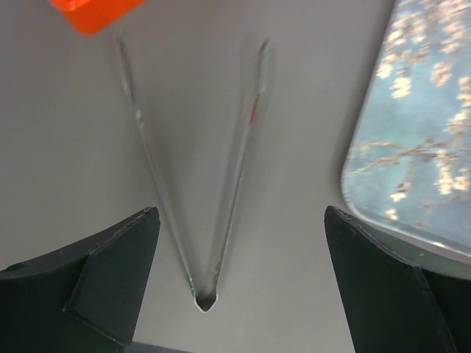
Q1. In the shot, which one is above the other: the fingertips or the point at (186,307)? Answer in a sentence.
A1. The fingertips appear above the point at (186,307) in the shot.

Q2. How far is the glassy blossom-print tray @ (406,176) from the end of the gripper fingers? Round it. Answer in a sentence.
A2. The gap from the gripper tips to the glassy blossom-print tray is around 27 centimetres.

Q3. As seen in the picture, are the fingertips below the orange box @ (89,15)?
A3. Yes.

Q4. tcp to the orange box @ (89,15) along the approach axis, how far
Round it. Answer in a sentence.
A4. The fingertips would draw even with the orange box after a forward move of 18 centimetres.

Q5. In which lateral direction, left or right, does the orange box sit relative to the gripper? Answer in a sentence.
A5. To grasp the orange box, the jaws have to slide left.

